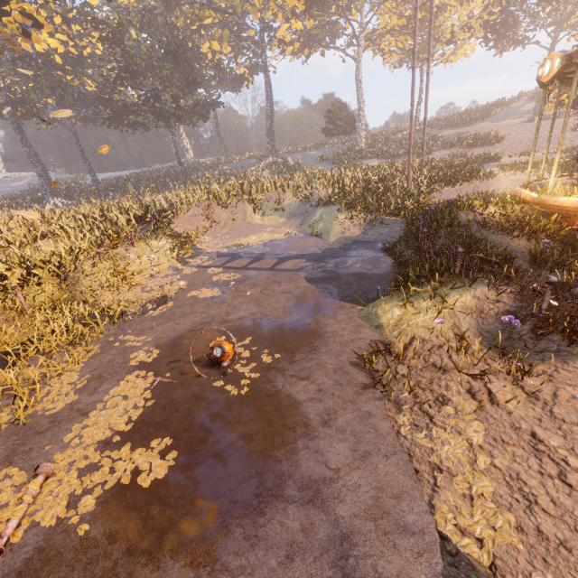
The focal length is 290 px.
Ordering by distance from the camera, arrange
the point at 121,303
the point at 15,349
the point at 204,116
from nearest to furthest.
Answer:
1. the point at 15,349
2. the point at 121,303
3. the point at 204,116

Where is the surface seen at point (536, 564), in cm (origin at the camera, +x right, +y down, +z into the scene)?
(227, 252, 264)

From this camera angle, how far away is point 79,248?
11.1m

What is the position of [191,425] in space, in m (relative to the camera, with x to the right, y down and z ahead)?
(-1.58, 2.22, 4.70)

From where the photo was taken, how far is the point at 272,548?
3.08m

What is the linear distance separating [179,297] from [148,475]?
20.9 feet

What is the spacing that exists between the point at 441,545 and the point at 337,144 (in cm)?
5316

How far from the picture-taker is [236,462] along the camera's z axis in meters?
4.02

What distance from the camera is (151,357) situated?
21.7 feet

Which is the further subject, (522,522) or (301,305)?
(301,305)

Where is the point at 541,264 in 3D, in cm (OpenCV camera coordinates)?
(546, -54, 625)

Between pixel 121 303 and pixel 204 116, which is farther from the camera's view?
pixel 204 116

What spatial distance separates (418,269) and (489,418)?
4.16 m

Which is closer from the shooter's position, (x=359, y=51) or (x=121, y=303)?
(x=121, y=303)

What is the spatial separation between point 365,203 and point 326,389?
1232 cm

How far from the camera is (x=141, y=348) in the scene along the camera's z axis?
7.06 meters

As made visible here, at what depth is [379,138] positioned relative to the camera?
43.9 metres

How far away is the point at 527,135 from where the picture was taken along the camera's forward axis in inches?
1068

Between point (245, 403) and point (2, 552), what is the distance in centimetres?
321

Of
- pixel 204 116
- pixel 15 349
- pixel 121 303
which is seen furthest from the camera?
pixel 204 116

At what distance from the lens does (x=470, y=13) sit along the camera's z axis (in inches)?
1388

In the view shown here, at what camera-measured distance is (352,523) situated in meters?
3.20

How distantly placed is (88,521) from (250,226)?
1594 centimetres
